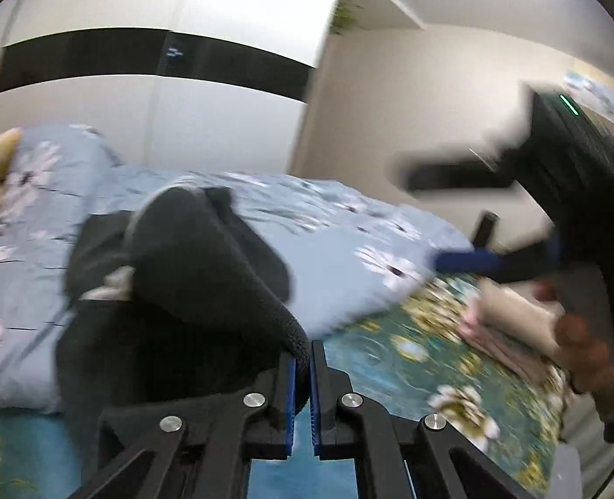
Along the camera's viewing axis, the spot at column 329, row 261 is 69 cm out.
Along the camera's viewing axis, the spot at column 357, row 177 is 253 cm out.
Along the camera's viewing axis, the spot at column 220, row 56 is 126 cm out.
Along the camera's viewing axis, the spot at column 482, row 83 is 151 cm out.
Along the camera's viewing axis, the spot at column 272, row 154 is 181 cm out.
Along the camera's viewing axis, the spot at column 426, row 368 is 46 cm out.
